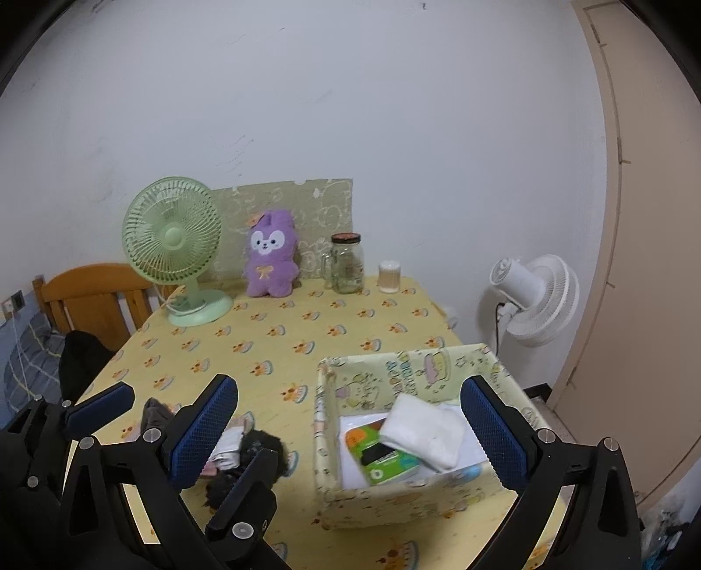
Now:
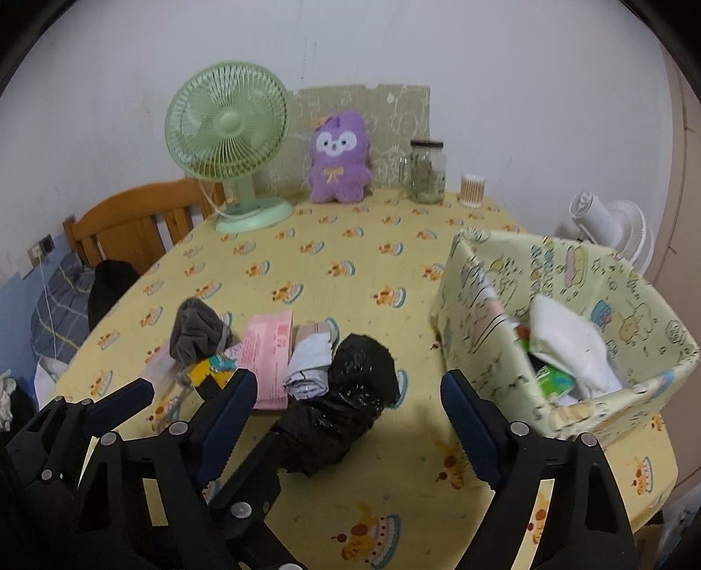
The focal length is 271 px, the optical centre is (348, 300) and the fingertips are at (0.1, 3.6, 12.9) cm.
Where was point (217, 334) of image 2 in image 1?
[171, 424]
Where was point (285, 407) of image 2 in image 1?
[214, 474]
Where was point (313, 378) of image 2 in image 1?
[228, 458]
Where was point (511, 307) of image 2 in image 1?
[379, 403]
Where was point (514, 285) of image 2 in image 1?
[377, 389]
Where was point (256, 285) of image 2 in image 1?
[198, 381]
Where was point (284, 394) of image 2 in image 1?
[213, 466]
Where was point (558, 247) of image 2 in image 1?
[414, 358]
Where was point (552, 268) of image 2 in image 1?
[411, 373]
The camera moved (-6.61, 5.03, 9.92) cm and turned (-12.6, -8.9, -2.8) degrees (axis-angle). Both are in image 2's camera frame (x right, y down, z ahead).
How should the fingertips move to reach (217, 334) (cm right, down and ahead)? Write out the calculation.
Match in image 1: (171, 424)
Lens distortion: too large to triangulate
Estimated depth: about 21.0 cm
Right of the camera: about -11.2 cm
Down from the camera: about 2.9 cm
From the fingertips = (right, down, depth) - fingertips = (-11.2, 2.9, 21.0) - (0.1, 3.6, 12.9) = (-11.3, -0.7, 8.1) cm
Between the fingers? no
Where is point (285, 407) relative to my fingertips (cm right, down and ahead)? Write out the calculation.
Match in image 1: (214, 474)
Lens distortion: too large to triangulate
Estimated depth: about 16.2 cm
Right of the camera: about -4.0 cm
Down from the camera: about 6.9 cm
From the fingertips = (right, down, depth) - fingertips = (-4.0, 6.9, 16.2) - (0.1, 3.6, 12.9) = (-4.1, 3.3, 3.3) cm
Between the fingers? no
